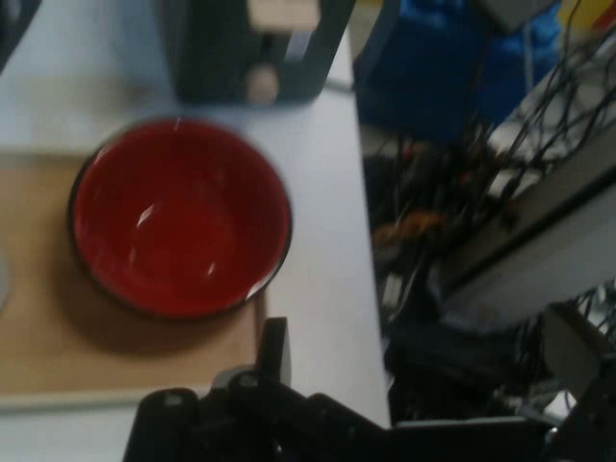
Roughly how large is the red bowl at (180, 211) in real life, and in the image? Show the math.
Actual size: about 15.4 cm
Edges: (93, 278), (265, 160)
Size in the image = sqrt((265 - 93)^2 + (278 - 160)^2) = 209 px
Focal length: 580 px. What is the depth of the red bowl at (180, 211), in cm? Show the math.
Distance from the camera = focal length * actual size / size in the image = 580 * 15.4 / 209 = 42.7 cm
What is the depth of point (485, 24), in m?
0.99
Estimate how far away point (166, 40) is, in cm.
53.3
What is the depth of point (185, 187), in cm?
47.3
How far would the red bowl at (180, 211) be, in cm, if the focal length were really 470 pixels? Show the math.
Distance from the camera = focal length * actual size / size in the image = 470 * 15.4 / 209 = 34.6 cm
